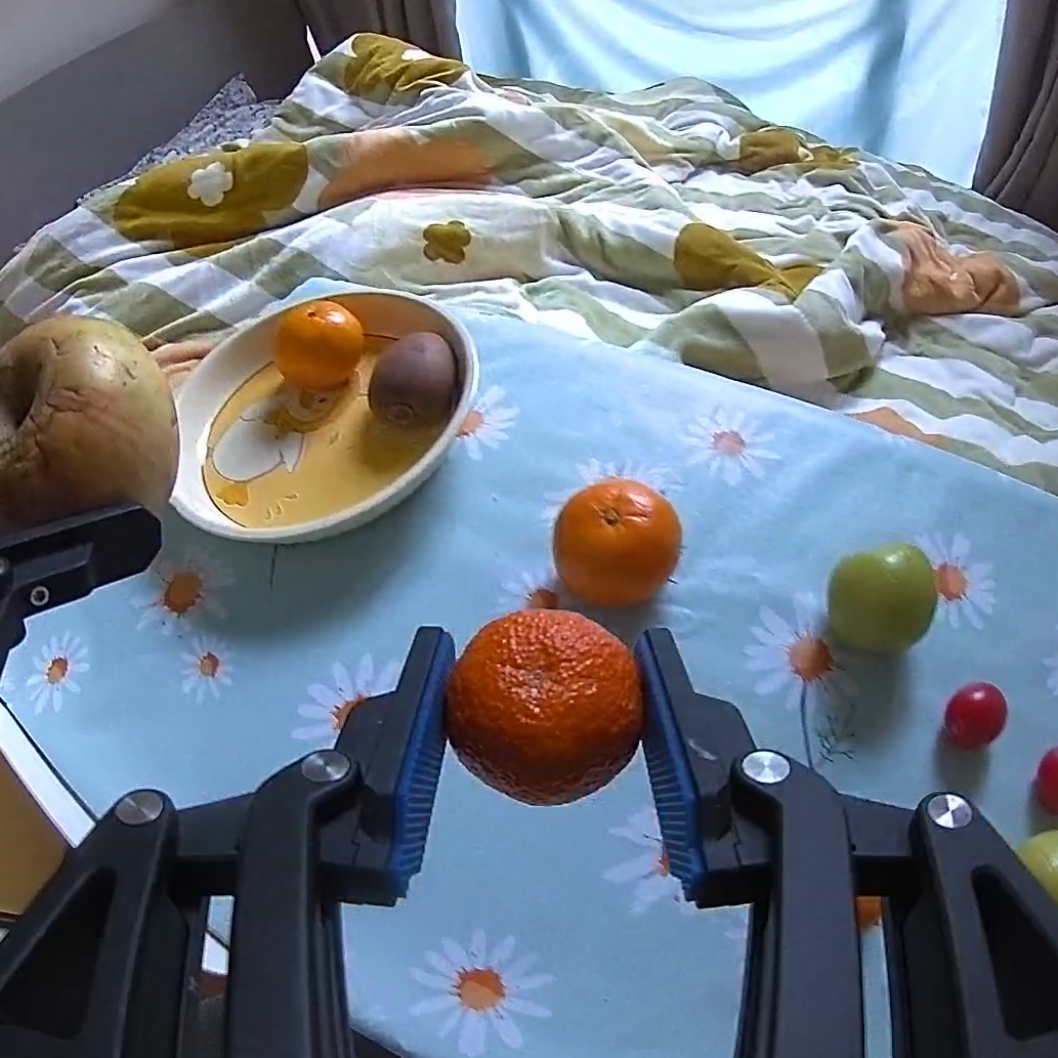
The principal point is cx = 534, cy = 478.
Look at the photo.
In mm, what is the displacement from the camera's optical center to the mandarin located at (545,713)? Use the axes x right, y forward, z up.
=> (1, 96, -36)
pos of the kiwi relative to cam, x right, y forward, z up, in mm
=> (-68, 336, 63)
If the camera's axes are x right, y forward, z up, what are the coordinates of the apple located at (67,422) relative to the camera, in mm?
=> (-111, 117, 16)
